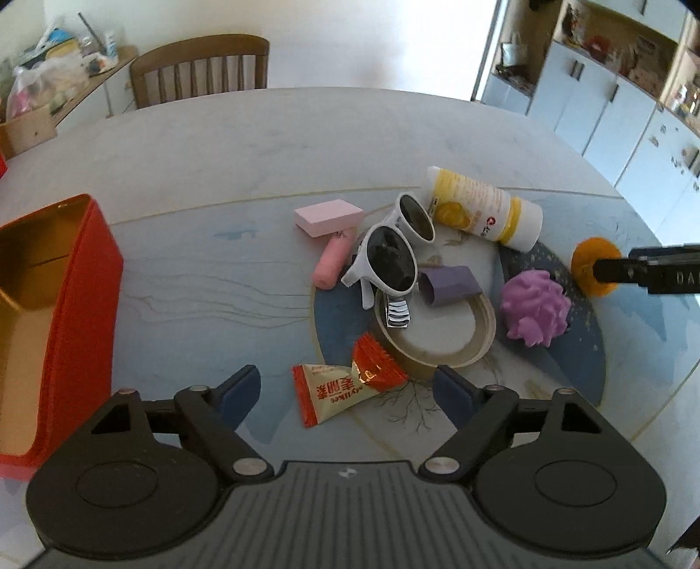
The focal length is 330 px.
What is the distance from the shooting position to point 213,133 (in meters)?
0.343

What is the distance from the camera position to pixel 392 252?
19.2 centimetres

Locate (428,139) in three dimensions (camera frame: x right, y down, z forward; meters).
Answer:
(0.104, -0.193, 0.377)

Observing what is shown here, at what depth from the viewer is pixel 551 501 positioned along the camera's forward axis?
4.0 centimetres

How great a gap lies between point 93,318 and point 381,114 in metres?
0.420

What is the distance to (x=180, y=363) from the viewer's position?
0.175 meters

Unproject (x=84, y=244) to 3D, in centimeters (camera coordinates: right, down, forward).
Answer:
(-16.2, -2.9, 15.2)

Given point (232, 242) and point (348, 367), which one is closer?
point (348, 367)

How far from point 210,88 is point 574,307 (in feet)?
3.701

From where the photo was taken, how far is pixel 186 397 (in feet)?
0.298

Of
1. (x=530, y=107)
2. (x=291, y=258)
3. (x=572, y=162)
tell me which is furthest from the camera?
(x=530, y=107)

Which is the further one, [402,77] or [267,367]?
[402,77]

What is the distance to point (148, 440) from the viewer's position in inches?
2.38

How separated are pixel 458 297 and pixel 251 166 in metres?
0.236

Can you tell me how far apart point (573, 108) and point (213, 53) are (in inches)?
88.18

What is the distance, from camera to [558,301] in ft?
0.587

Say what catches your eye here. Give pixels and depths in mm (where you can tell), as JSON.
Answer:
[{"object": "pink tube", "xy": [330, 265], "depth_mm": 216}, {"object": "yellow-and-white bottle", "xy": [481, 210], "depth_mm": 239}, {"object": "purple toy", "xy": [534, 311], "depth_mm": 178}, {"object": "snack packet", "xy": [341, 390], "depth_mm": 163}, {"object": "red tin", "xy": [57, 315]}, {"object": "pink eraser", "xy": [328, 217], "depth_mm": 232}]

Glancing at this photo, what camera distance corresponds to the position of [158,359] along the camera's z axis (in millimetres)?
175
